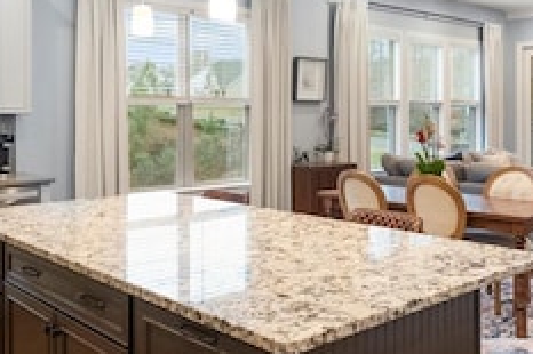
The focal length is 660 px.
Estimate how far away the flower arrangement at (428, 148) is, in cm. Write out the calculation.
Opposite edges: (428, 120), (430, 175)
Physical size ≈ 33.7 cm
Size in the image = √((430 − 428)² + (175 − 120)²) = 55 px
Depth = focal length × physical size / size in the image = 660 × 33.7 / 55 = 404.4 cm
